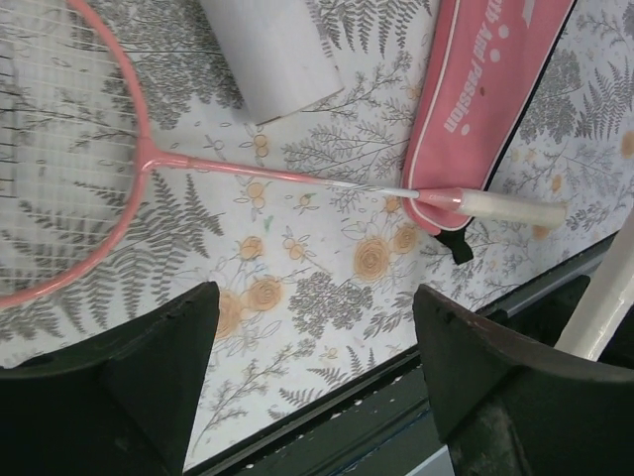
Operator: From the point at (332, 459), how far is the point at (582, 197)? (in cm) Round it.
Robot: approx 46 centimeters
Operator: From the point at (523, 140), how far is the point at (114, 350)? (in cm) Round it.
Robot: approx 47 centimeters
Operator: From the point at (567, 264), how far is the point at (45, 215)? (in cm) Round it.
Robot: approx 58 centimeters
